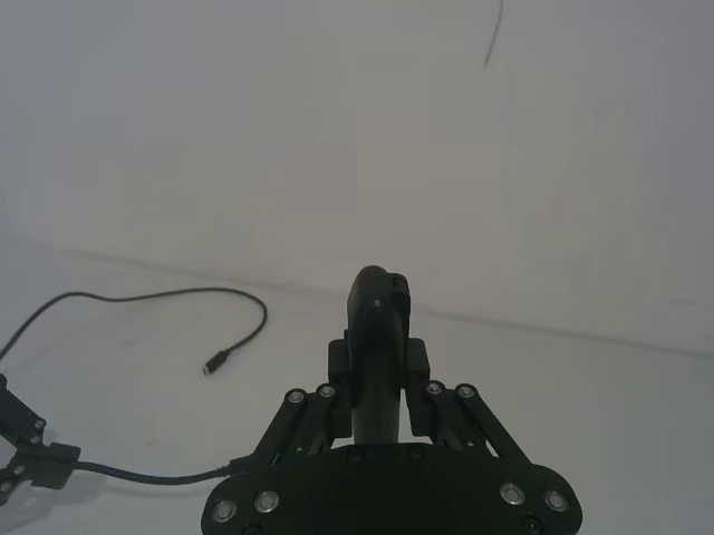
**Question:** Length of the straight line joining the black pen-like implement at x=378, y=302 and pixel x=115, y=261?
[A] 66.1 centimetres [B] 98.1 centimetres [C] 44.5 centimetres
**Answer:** A

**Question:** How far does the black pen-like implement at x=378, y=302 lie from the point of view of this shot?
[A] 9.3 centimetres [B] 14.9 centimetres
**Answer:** B

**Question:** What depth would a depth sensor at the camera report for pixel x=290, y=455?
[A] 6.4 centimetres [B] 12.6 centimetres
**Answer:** B

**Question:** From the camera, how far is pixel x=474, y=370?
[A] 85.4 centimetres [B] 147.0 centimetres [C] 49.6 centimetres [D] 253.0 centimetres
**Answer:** C

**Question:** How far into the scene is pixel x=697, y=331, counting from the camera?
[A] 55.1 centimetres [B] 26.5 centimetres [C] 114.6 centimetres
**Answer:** A

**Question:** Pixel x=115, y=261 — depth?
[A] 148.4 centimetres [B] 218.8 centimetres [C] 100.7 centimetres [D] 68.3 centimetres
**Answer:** D

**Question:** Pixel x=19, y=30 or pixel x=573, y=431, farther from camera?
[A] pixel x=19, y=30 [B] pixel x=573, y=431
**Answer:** A

